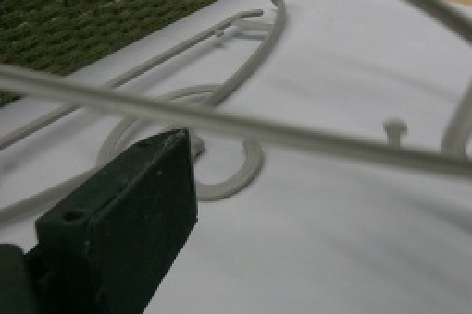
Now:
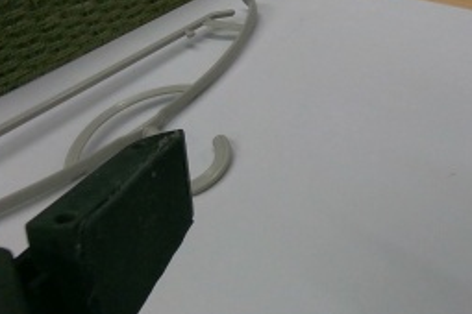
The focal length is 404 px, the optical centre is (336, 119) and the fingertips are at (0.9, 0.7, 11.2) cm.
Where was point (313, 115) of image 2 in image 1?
[344, 118]
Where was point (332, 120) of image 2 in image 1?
[363, 124]
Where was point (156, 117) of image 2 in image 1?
[186, 116]
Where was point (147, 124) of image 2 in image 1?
[177, 123]
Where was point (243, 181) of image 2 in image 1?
[274, 185]
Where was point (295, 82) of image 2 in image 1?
[325, 84]
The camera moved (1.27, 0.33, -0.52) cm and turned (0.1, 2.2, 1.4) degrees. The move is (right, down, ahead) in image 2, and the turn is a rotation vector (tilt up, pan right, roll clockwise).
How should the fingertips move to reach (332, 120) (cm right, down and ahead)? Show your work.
Match in image 1: (363, 124)
Lens distortion: small
Without the rotation = (363, 124) rotated by (-0.1, -2.2, -1.4) degrees = (348, 124)
Disparity in x = 348 - 332 = 16 px
Pixels from centre = 348 - 336 = 12 px
Depth = (focal length * move right - pixels from centre * move ahead) / disparity = (404 * 1.27 - 12 * (-0.52)) / 16 = (513.08 - (-6.24)) / 16 = 519.32 / 16 = 32.5 cm
Right of the camera = (x - centre x) * depth / focal length = (332 - 336) * 32.5 / 404 = -0.3 cm
Down from the camera = (y - centre y) * depth / focal length = (120 - 119) * 32.5 / 404 = 0.1 cm
From the fingertips = (right, down, depth) - fingertips = (-0.3, 0.1, 32.5) - (0.9, 0.7, 11.2) = (-1.2, -0.6, 21.3) cm
Between the fingers? no
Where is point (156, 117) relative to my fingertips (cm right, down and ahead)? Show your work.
Match in image 1: (186, 116)
Lens distortion: small, but the parallax is too slight for a reliable depth
Depth by eye ~ 32.8 cm
Right of the camera = (x - centre x) * depth / focal length = (156 - 336) * 32.8 / 404 = -14.6 cm
Down from the camera = (y - centre y) * depth / focal length = (117 - 119) * 32.8 / 404 = -0.2 cm
From the fingertips = (right, down, depth) - fingertips = (-14.6, -0.2, 32.8) - (0.9, 0.7, 11.2) = (-15.5, -0.9, 21.6) cm
Between the fingers? no
